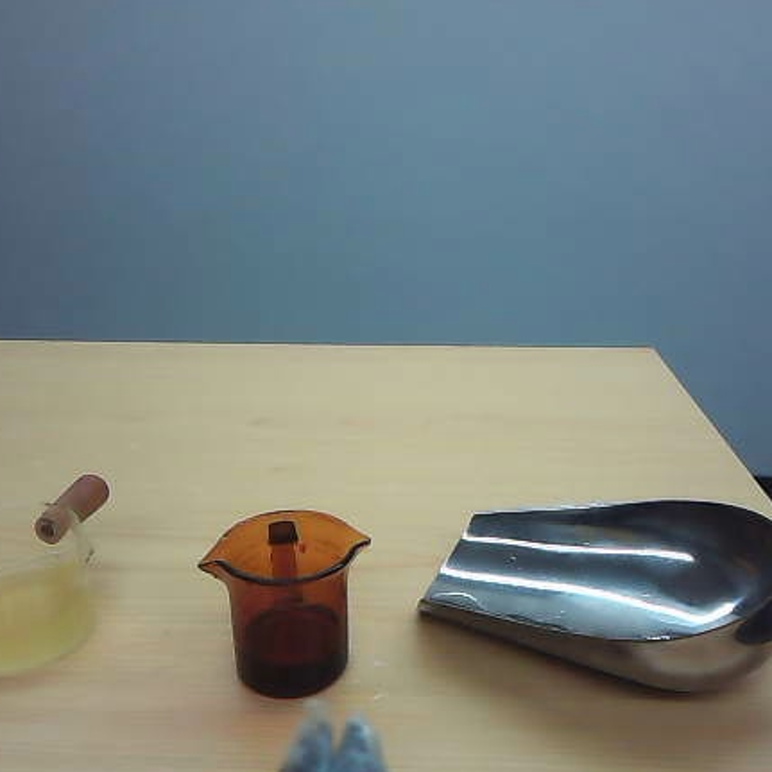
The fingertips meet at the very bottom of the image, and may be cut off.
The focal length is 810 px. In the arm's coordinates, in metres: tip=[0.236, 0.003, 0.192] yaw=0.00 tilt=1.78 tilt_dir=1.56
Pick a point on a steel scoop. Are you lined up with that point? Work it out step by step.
Steel scoop: at (618, 588)
Spot straight below the gripper: below the image
Gap right in the image ≈ 0.103 m
Gap up in the image ≈ 0.260 m
Image right, in the arm's axes = (cos(yaw), sin(yaw)) = (cos(0.00), sin(0.00)) = (1.000, 0.000)
Image up, in the arm's axes = (-sin(yaw), cos(yaw)) = (0.000, 1.000)
Move = gap right · image right + gap up · image up = 0.103 · (1.000, 0.000) + 0.260 · (0.000, 1.000) = (0.103, 0.260) m
New position = tip + move = (0.236, 0.003) + (0.103, 0.260) = (0.339, 0.263) m
Length of the move = √(0.103² + 0.260²) = 0.280 m
Lined up (within 0.02 m)? 0.280 ≥ 0.02, so no
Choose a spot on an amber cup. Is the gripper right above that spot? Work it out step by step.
Amber cup: at (287, 606)
Spot straight below the gripper: below the image
Gap right in the image ≈ -0.044 m
Gap up in the image ≈ 0.206 m
Image right, in the arm's axes = (cos(yaw), sin(yaw)) = (cos(0.00), sin(0.00)) = (1.000, 0.000)
Image up, in the arm's axes = (-sin(yaw), cos(yaw)) = (0.000, 1.000)
Move = gap right · image right + gap up · image up = -0.044 · (1.000, 0.000) + 0.206 · (0.000, 1.000) = (-0.044, 0.206) m
New position = tip + move = (0.236, 0.003) + (-0.044, 0.206) = (0.192, 0.209) m
Length of the move = √((-0.044)² + 0.206²) = 0.211 m
Lined up (within 0.02 m)? 0.211 ≥ 0.02, so no
